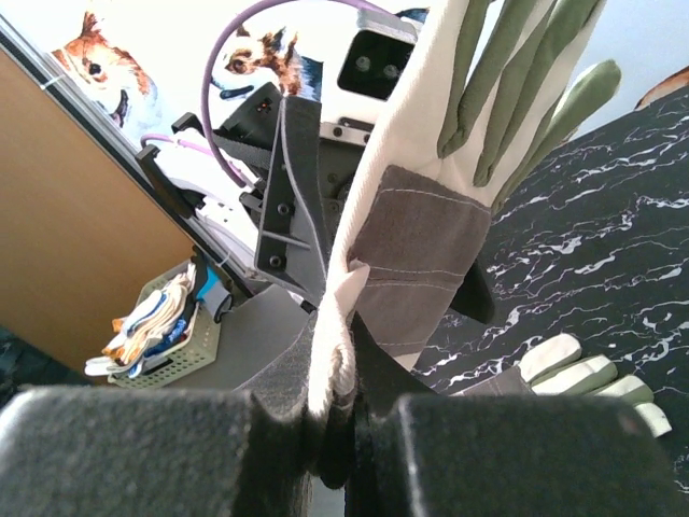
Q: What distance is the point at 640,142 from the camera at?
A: Roughly 0.677 m
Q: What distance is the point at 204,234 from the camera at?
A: Roughly 0.866 m
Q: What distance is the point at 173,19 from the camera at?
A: Roughly 0.646 m
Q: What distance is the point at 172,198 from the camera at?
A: Roughly 0.553 m
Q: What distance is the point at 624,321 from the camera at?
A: Roughly 0.496 m
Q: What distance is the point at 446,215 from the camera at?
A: Roughly 0.151 m
